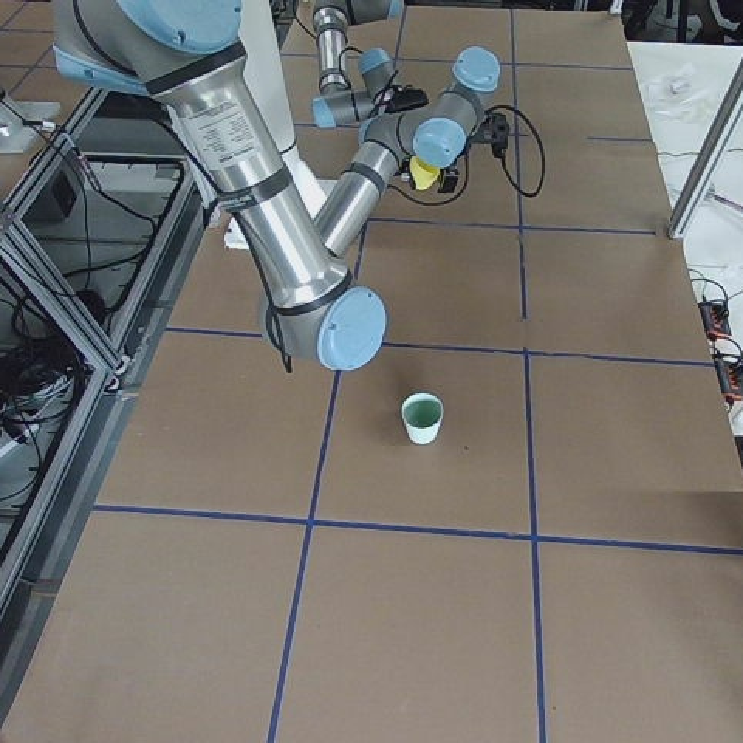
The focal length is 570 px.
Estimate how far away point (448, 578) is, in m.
0.968
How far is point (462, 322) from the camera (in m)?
1.282
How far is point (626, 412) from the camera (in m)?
1.158
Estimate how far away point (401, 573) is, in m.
0.974
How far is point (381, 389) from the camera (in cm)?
118.5
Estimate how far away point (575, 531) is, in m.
1.014
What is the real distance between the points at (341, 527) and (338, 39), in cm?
122.8
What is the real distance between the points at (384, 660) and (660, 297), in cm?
97.2
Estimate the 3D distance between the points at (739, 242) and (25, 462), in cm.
229.0
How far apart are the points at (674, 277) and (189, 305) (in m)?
1.138
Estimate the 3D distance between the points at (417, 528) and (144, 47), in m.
0.804
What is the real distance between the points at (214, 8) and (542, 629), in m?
0.948
